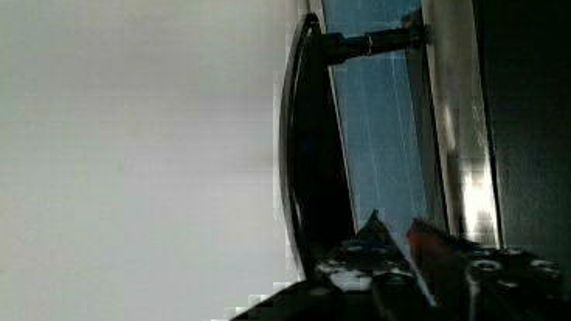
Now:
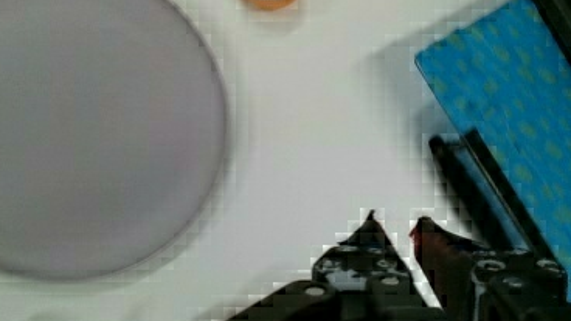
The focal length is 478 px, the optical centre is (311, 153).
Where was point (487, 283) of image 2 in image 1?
on the gripper
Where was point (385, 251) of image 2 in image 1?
on the gripper
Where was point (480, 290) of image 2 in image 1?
on the gripper
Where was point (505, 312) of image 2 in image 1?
on the gripper
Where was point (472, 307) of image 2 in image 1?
on the gripper
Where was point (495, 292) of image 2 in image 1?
on the gripper
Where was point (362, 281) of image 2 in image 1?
on the gripper
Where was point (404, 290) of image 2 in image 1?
on the gripper
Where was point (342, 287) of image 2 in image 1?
on the gripper
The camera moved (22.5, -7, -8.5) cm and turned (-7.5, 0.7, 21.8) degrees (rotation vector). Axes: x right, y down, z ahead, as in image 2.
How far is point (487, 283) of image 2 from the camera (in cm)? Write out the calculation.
In image 1: it moves with the camera, so can't triangulate
Estimated depth ≈ 11.8 cm
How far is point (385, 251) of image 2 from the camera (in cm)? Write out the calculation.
In image 1: it moves with the camera, so can't triangulate
Estimated depth ≈ 13.6 cm
